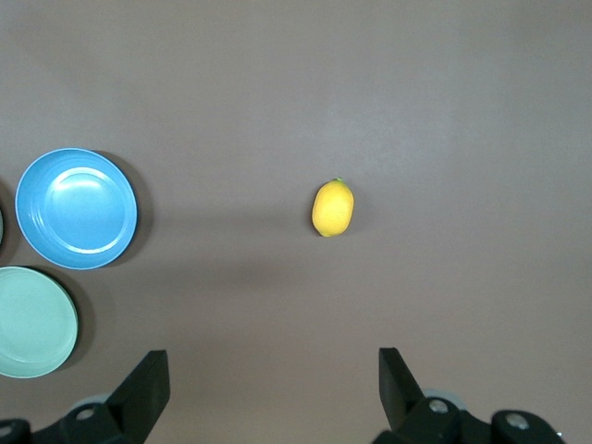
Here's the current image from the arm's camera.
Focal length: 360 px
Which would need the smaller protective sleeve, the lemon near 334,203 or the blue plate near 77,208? The lemon
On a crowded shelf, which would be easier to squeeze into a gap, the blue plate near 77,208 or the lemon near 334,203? The lemon
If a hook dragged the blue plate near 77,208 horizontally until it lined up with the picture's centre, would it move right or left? Right
